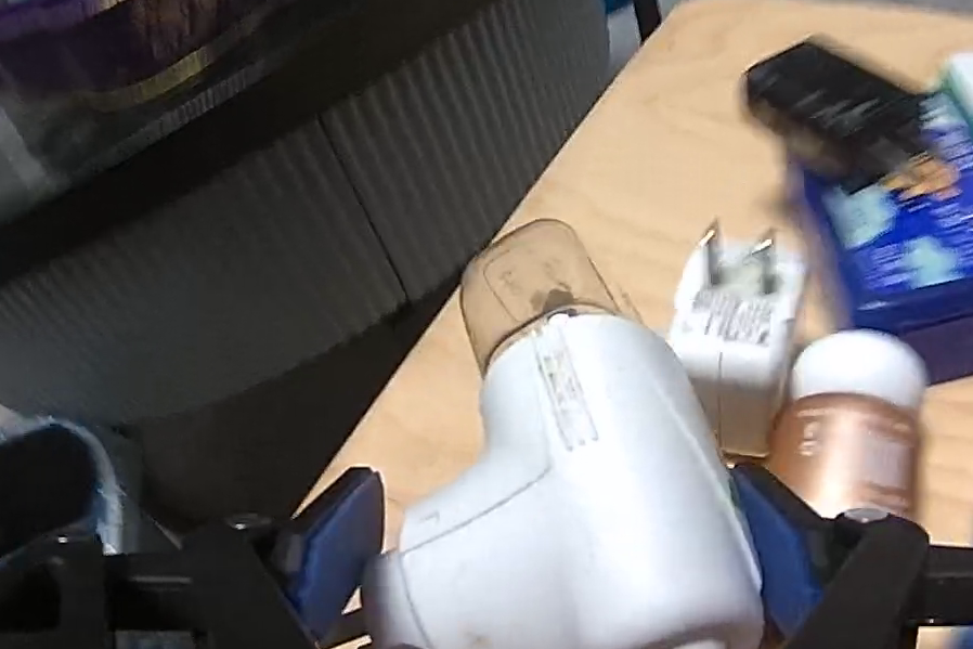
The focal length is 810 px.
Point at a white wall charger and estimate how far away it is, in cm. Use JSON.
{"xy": [740, 309], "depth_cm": 18.0}
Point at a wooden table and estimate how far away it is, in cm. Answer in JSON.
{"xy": [653, 135], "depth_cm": 30.6}
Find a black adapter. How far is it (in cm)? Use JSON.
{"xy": [827, 92], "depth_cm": 21.3}
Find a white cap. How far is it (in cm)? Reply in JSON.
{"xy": [860, 365], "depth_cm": 16.8}
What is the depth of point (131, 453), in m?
0.459
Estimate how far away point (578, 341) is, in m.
0.125
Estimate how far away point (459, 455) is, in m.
0.222
